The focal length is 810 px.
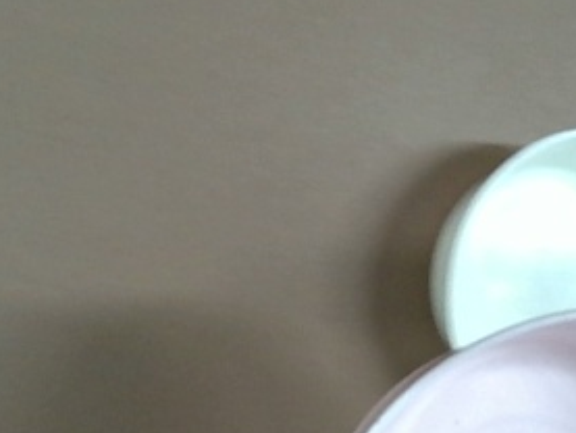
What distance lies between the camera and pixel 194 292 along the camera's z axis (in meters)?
0.309

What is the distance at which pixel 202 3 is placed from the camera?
310mm

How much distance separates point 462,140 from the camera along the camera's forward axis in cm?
32.9

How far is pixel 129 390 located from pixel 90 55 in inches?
4.80

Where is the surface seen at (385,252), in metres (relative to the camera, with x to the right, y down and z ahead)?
(0.040, 0.015, 0.323)

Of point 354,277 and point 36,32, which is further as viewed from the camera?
point 354,277

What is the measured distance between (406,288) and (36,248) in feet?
0.464

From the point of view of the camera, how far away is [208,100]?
0.311m

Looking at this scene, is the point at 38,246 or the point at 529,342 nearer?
the point at 529,342

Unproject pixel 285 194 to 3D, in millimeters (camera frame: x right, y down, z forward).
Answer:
(0, -8, 316)

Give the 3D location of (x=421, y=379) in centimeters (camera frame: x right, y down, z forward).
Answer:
(2.6, 3.2, 15.4)

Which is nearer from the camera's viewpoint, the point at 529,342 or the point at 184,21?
the point at 529,342

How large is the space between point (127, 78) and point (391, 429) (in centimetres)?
17.9

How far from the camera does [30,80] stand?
0.299 meters

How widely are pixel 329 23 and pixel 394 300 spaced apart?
110 mm

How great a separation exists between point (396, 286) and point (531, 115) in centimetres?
9.1

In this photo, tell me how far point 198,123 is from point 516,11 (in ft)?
0.449

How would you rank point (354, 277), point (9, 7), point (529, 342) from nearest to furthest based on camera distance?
1. point (529, 342)
2. point (9, 7)
3. point (354, 277)

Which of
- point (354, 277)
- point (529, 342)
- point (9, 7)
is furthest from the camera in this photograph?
point (354, 277)

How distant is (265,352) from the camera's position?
31.4 cm

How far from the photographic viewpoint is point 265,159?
0.315m

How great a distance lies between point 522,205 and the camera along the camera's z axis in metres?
0.319

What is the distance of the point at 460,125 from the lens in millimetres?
329
